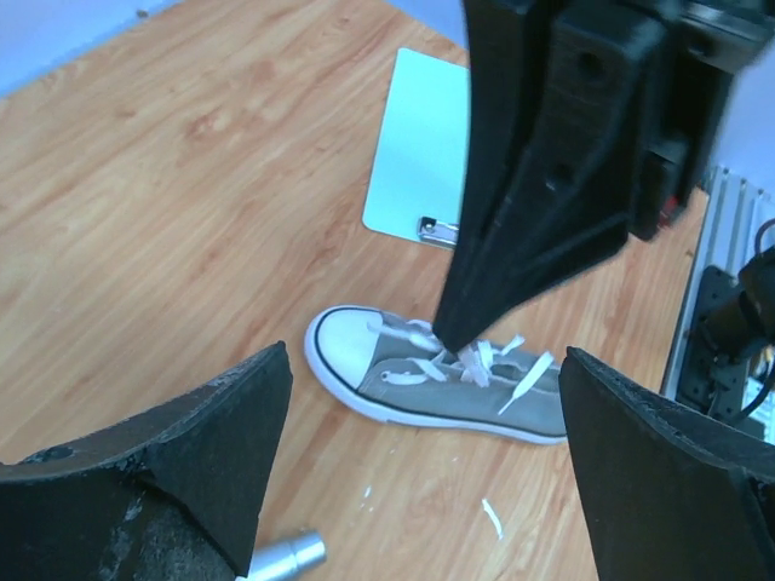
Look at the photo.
Q: Figure out whether the sneaker lies left or right of the hand.
A: Left for the sneaker.
Q: Distance from the jaw tips to the sneaker along the approach axis? Round it.
A: 14 cm or so.
